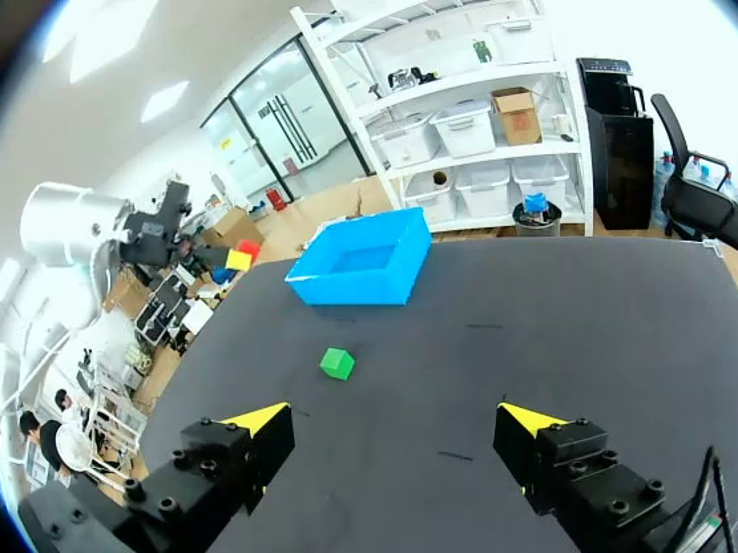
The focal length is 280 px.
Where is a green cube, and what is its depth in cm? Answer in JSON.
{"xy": [338, 363], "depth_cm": 35.1}
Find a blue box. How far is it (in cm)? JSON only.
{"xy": [345, 291], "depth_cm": 43.9}
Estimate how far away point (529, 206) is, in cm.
122.8
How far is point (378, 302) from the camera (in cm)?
43.5
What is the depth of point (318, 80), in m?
2.476
